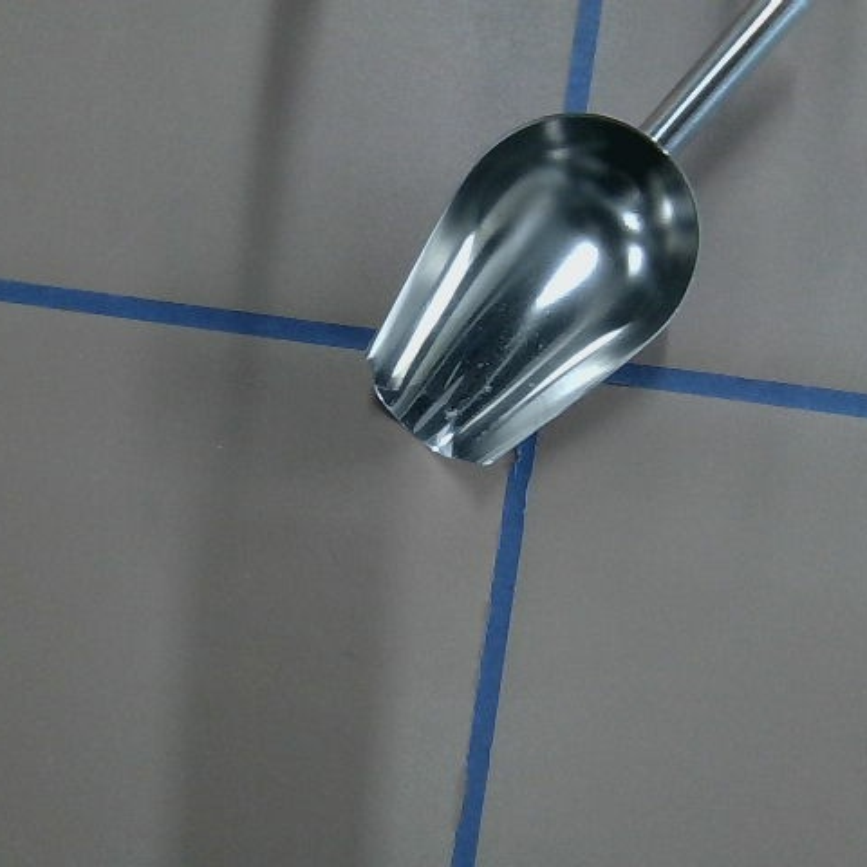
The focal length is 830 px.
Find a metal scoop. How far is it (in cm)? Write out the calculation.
Position in the image: (553, 266)
Endpoints: (494, 147), (692, 270)
Size in pixels = sqrt((692 - 494)**2 + (270 - 147)**2) = 233 px
Actual size ~ 9.0 cm
Distance = focal length * actual size / size in pixels = 830 * 9.0 / 233 = 32.1 cm
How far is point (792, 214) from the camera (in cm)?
35.4
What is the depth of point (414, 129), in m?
0.368
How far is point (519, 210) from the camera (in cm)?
33.7
